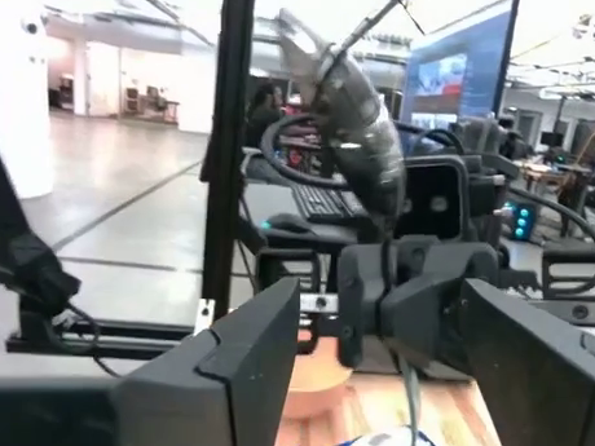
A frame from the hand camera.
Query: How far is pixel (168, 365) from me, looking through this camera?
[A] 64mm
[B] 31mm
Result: [A]
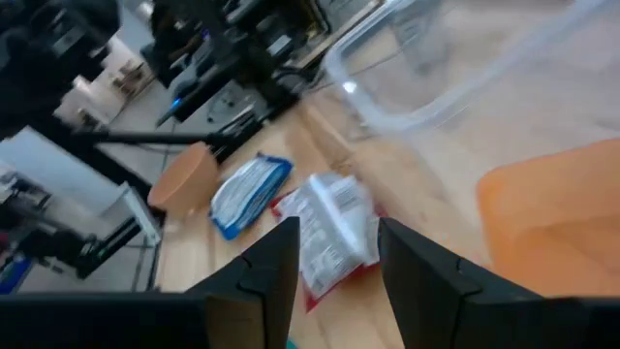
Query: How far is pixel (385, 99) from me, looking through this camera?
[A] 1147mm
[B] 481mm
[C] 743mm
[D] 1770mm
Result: [B]
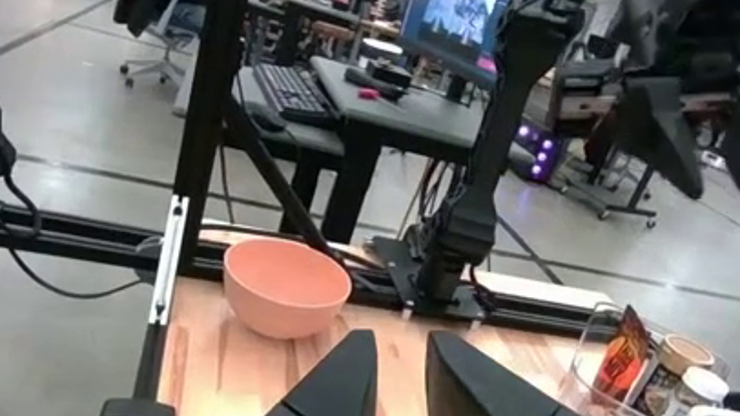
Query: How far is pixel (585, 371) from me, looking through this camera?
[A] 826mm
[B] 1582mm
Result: [A]
